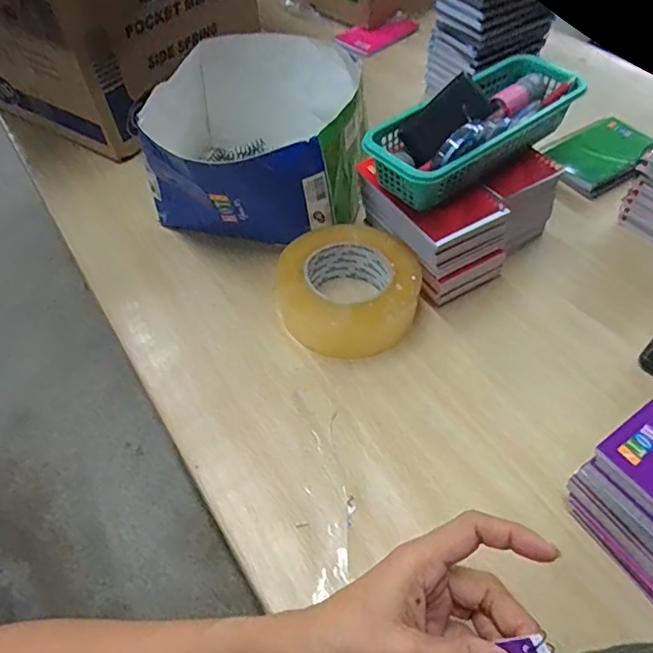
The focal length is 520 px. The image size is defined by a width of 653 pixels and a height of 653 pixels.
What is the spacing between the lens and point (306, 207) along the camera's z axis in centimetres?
52.0

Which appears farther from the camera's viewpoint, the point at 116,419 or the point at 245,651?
the point at 116,419

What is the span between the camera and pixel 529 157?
52.9cm

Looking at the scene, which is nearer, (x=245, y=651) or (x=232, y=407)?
(x=245, y=651)

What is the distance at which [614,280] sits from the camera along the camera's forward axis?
1.786ft

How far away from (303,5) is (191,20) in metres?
0.387

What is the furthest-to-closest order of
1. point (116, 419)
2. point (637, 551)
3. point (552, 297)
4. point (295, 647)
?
point (116, 419), point (552, 297), point (637, 551), point (295, 647)

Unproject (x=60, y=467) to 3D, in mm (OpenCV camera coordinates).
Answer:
(-742, 394, 1464)

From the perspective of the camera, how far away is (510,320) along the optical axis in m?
0.519

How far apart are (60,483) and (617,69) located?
1.570m

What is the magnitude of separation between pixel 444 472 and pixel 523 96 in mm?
370

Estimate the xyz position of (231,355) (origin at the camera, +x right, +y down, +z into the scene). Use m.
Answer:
(-0.091, 0.028, 0.504)

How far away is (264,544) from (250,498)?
37 mm

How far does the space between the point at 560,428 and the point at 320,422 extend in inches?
8.07

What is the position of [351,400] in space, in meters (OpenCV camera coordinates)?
(0.022, 0.066, 0.464)

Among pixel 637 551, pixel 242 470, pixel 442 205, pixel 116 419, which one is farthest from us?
pixel 116 419

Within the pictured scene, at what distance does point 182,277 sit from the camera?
0.570 metres

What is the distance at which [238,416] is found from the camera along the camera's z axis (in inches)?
18.11

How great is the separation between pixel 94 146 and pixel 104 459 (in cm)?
102.6

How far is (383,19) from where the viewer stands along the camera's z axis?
0.934 metres

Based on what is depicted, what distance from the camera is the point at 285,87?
0.648m

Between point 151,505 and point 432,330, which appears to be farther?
point 151,505

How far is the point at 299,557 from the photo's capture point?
38.0 cm
